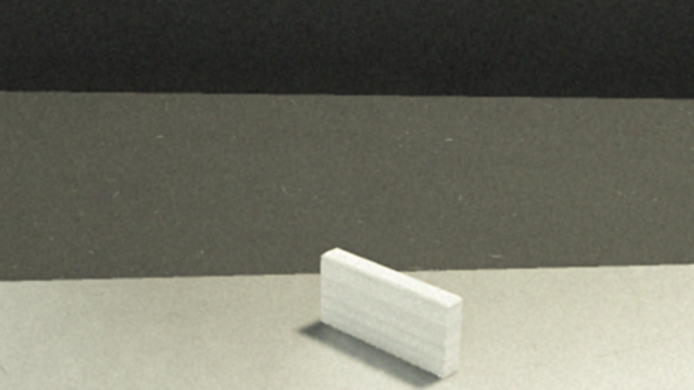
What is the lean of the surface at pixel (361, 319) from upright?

0 degrees

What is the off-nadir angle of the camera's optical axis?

70 degrees

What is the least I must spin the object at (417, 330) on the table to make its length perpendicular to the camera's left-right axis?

47 degrees

